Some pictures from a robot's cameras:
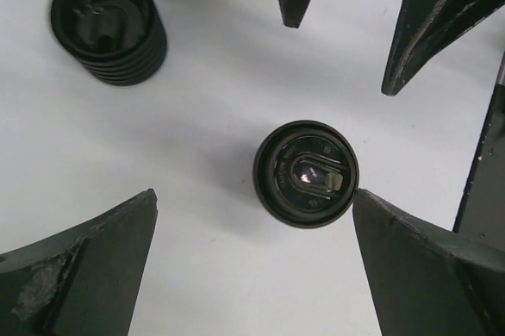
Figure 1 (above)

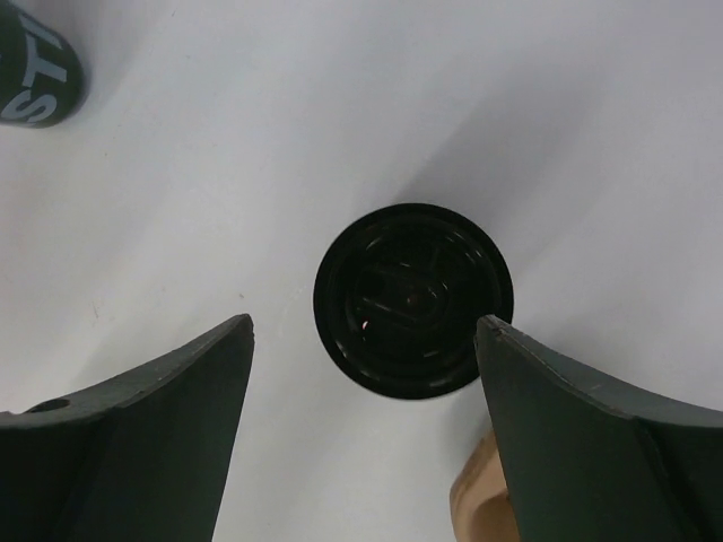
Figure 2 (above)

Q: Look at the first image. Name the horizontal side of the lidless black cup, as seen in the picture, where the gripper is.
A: right
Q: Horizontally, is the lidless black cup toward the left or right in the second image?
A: left
